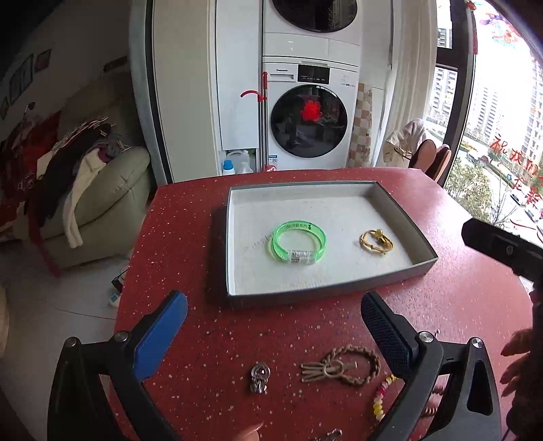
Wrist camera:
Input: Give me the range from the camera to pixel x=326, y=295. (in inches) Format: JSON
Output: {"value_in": 9.0}
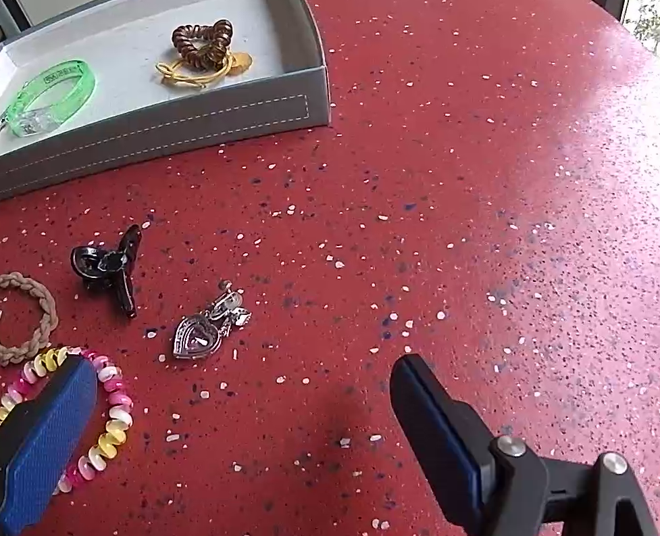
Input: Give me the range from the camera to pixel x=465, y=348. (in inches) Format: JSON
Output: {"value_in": 5.9}
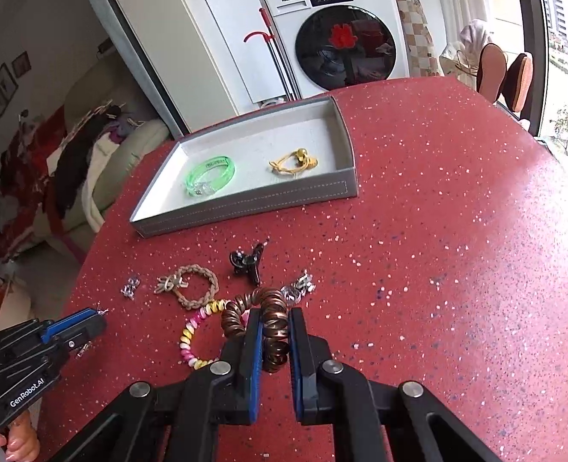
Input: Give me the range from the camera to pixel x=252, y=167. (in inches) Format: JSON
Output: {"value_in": 14.0}
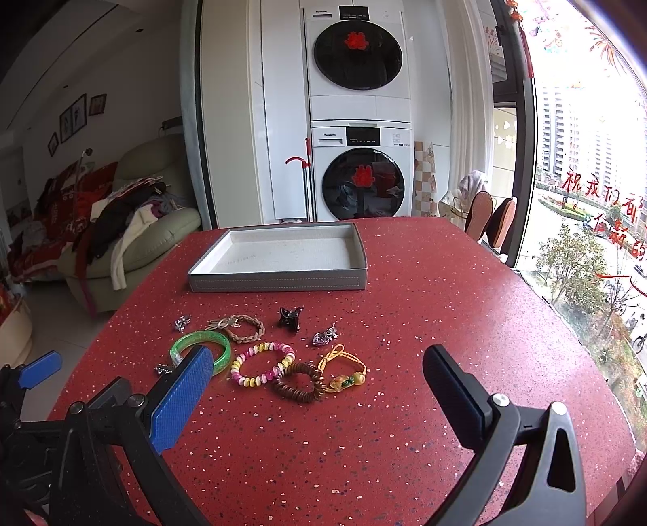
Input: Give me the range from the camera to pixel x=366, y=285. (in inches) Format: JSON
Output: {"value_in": 15.1}
